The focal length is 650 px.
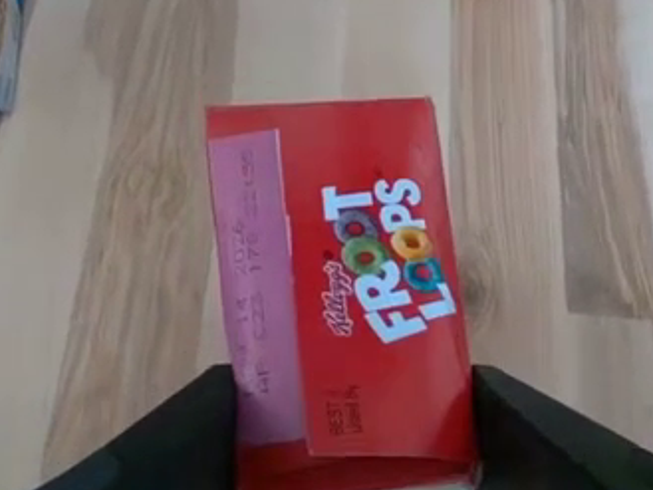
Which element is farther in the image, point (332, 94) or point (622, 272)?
point (332, 94)

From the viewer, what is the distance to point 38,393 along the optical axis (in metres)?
0.214

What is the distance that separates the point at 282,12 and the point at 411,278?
208 mm

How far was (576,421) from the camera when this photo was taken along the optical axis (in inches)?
3.28

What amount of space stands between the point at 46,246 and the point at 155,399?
72 millimetres

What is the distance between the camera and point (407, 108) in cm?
12.4

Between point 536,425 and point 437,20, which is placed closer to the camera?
point 536,425

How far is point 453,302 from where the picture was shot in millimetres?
109

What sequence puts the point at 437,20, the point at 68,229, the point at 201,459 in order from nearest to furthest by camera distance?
the point at 201,459, the point at 68,229, the point at 437,20

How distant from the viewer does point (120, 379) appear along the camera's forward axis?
21.8 cm

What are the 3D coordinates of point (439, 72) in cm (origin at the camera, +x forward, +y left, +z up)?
(27.7, -4.7, 7.2)

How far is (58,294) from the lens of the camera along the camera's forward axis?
0.749 ft

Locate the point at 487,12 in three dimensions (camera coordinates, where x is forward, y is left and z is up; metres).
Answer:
(0.291, -0.070, 0.101)

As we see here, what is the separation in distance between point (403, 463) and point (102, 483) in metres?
0.051

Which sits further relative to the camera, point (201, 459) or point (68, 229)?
point (68, 229)

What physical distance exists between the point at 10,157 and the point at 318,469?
0.207 meters

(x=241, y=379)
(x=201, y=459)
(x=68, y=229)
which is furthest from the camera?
(x=68, y=229)

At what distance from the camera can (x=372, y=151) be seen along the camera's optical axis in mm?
119

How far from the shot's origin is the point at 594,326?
23.8cm

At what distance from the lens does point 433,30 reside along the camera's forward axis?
0.286 meters

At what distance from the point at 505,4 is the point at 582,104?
0.058m

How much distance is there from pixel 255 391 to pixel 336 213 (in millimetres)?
34

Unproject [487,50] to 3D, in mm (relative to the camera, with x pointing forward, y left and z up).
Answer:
(283, -68, 82)
